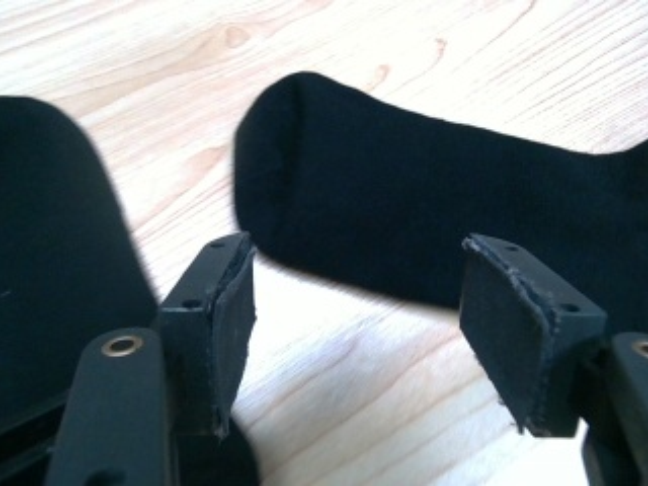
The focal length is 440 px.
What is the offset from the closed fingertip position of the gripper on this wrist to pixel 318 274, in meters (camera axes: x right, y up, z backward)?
(-0.010, -0.004, -0.035)

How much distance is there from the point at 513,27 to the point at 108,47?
0.19 metres

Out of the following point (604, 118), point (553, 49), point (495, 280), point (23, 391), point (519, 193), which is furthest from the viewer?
point (553, 49)

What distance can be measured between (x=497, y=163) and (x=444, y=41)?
0.07m

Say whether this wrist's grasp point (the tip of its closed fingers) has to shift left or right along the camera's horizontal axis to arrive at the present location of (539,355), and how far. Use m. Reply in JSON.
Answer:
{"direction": "right", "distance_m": 0.027}

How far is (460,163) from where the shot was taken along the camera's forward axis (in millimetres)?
169

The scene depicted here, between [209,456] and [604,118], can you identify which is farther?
[604,118]

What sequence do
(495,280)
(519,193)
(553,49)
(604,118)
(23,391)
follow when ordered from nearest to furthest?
(495,280)
(23,391)
(519,193)
(604,118)
(553,49)

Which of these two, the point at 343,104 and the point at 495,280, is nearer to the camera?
the point at 495,280

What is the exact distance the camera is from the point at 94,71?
194 millimetres

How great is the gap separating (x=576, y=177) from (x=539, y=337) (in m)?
0.12

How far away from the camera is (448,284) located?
0.14 m

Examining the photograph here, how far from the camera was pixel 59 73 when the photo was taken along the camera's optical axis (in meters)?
0.19

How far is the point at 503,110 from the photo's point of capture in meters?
0.18

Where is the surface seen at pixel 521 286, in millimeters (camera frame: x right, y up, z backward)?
(35, -8, -79)

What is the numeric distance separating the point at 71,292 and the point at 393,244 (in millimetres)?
109

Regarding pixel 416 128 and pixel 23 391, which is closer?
pixel 23 391

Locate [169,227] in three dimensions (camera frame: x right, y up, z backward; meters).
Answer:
(-0.056, 0.005, -0.156)

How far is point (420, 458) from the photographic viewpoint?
0.12 metres

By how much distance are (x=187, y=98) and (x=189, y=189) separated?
48 mm

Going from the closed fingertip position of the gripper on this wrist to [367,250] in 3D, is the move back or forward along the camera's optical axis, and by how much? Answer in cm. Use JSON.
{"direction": "forward", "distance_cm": 3.8}

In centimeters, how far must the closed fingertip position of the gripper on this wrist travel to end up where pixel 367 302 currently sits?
3.4

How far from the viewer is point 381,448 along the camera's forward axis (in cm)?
12.3

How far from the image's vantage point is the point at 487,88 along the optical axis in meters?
0.19

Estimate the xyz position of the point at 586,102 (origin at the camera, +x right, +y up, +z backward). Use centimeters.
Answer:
(11.2, 6.0, -18.7)

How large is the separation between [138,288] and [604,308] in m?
0.15

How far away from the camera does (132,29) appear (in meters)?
0.21
